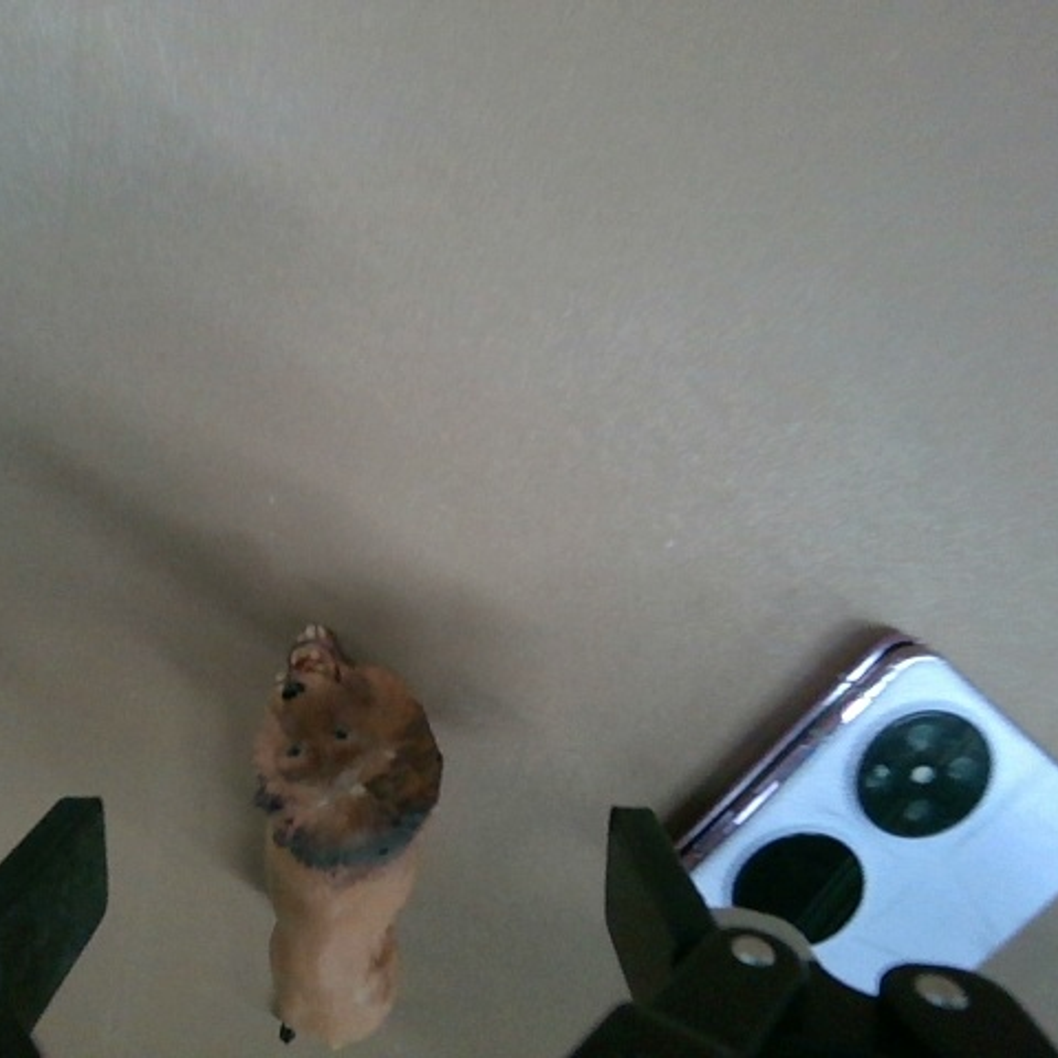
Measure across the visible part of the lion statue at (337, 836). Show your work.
Actual size ≈ 2.8 cm
Endpoints: (265, 836), (417, 836)
Apparent size = 417 - 265 = 152 px
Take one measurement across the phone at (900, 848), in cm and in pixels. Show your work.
Actual size ≈ 7.5 cm
Endpoints: (783, 734), (999, 945)
Apparent size = √((999 - 783)² + (945 - 734)²) = 302 px
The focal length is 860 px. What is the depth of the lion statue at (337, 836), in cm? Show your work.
Depth = focal length · actual size / apparent size = 860 · 2.8 / 152 = 15.8 cm
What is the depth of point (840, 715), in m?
0.193
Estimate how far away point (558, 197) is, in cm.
17.9
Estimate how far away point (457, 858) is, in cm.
21.1
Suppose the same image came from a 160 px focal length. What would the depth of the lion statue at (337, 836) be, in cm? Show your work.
Depth = focal length · actual size / apparent size = 160 · 2.8 / 152 = 2.9 cm
